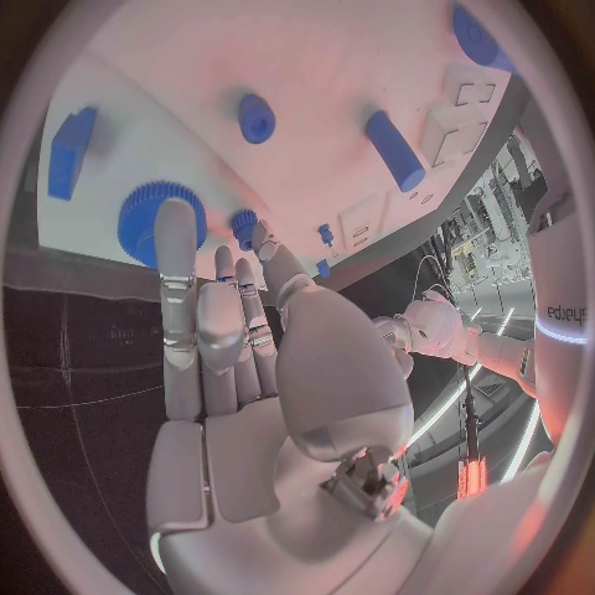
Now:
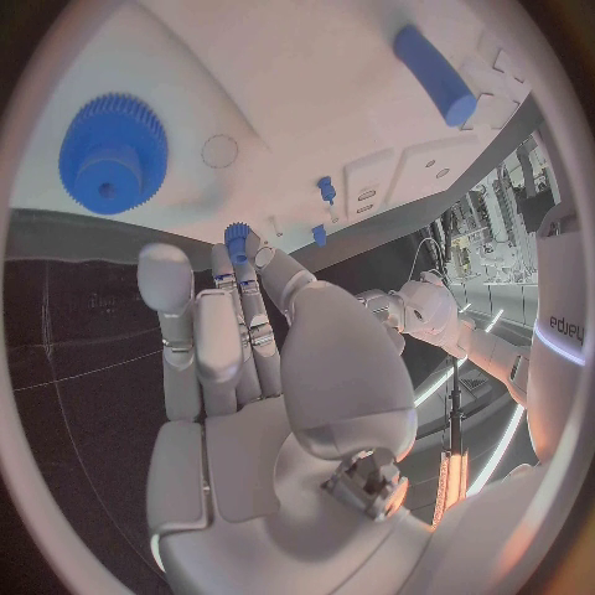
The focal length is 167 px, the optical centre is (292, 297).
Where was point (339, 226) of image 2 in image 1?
[339, 258]
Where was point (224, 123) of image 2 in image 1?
[246, 199]
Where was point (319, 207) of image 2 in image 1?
[320, 248]
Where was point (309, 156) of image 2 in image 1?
[309, 212]
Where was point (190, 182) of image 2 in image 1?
[218, 240]
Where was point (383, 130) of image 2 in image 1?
[367, 182]
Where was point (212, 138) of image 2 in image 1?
[236, 210]
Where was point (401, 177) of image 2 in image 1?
[388, 212]
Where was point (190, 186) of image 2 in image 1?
[217, 243]
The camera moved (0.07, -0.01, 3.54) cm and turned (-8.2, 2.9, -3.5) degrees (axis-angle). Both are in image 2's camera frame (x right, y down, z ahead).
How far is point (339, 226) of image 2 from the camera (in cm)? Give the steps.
Match in image 1: (339, 258)
Lens distortion: too large to triangulate
Depth: about 28.6 cm
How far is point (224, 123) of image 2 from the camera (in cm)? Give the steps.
Match in image 1: (246, 199)
Lens distortion: too large to triangulate
Depth: about 6.8 cm
